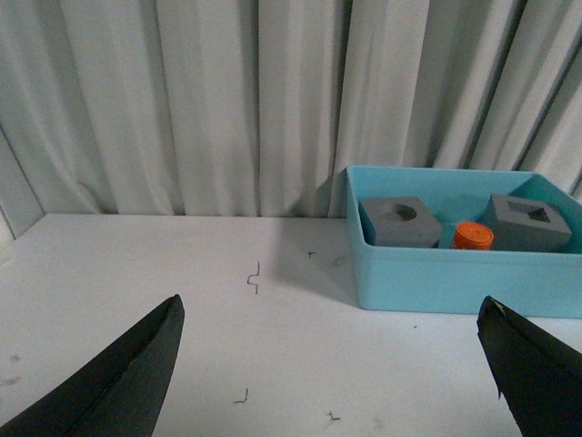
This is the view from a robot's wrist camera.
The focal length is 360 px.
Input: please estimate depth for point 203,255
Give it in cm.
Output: 55.8 centimeters.
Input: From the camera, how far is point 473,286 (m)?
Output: 0.428 meters.
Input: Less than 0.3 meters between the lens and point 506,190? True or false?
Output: False.
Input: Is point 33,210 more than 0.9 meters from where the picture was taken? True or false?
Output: False.
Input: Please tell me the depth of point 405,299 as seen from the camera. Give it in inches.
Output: 17.6 inches.
